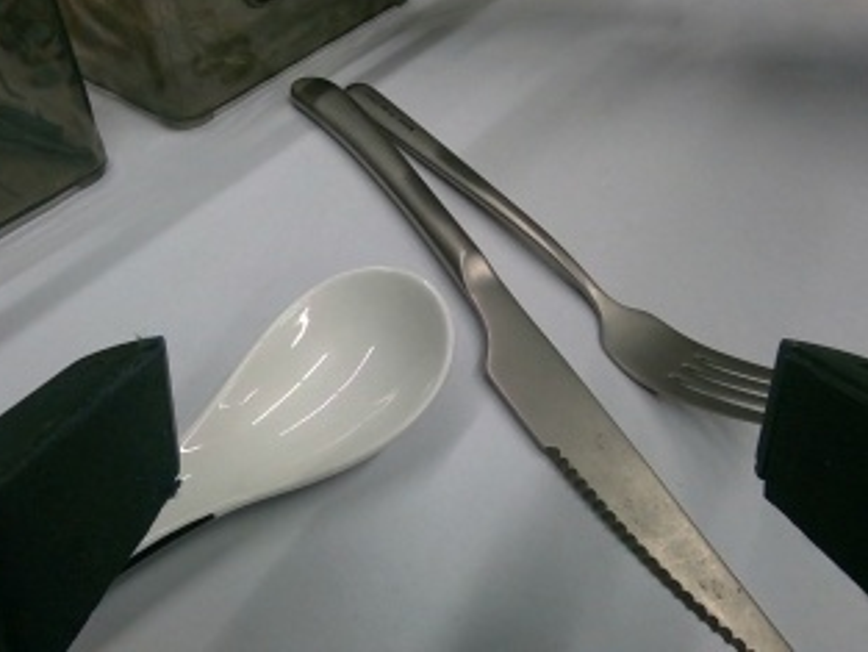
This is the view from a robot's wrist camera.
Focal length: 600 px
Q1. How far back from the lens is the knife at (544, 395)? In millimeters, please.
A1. Depth: 150 millimeters.

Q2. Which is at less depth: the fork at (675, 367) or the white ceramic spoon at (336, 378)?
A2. It's the white ceramic spoon.

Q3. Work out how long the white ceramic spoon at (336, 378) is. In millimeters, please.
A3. Roughly 73 millimeters at its longest.

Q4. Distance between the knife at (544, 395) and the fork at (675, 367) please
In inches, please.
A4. About 1.5 inches.

